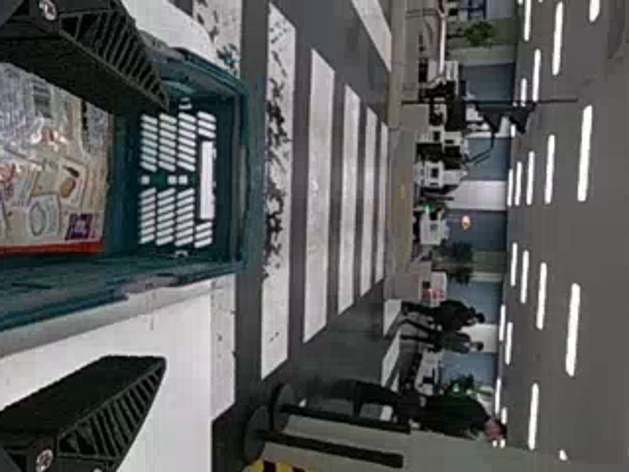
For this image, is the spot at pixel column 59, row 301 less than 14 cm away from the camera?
no

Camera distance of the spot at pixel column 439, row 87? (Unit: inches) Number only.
321.7

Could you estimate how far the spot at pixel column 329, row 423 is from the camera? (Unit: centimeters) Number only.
304.9

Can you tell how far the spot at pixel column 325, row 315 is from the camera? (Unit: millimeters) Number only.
3838

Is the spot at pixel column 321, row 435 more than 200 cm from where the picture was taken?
yes

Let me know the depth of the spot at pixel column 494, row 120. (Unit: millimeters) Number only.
5993

